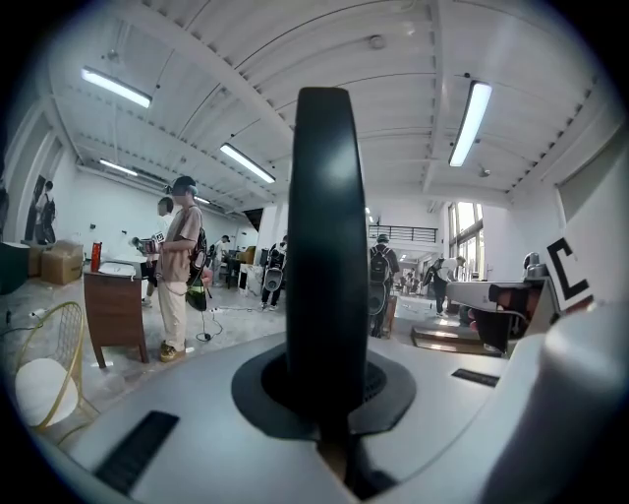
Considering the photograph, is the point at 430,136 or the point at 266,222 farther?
the point at 266,222

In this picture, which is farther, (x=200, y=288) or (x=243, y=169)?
(x=243, y=169)

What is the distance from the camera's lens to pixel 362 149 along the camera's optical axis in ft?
6.361

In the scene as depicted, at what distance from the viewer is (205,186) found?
3.796m

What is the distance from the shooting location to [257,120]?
1.608 meters

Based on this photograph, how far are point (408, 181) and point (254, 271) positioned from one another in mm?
4003

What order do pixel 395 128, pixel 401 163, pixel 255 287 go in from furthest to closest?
pixel 255 287, pixel 401 163, pixel 395 128

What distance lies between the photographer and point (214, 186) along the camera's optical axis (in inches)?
146.99

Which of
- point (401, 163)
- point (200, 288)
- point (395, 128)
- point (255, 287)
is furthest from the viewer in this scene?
point (255, 287)

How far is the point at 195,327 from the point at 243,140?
293.2 cm

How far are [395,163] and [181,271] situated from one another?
123.03 inches

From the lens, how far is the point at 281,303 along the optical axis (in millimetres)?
3421

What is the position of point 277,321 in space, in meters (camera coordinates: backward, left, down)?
(-2.346, 0.646, 1.160)

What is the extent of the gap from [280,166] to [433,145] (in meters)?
2.643

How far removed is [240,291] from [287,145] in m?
3.436

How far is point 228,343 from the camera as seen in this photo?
4.644 feet

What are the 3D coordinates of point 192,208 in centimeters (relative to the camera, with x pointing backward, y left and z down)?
(-99.1, 102.0, -37.0)

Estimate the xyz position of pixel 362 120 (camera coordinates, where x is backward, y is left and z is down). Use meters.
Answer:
(-1.438, -0.574, -1.644)

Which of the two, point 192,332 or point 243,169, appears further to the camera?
point 243,169

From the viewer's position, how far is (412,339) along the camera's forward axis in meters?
2.010

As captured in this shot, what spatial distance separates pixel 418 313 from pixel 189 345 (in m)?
3.842

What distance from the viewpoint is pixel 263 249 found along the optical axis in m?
4.223

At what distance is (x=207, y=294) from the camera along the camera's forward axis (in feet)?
9.332
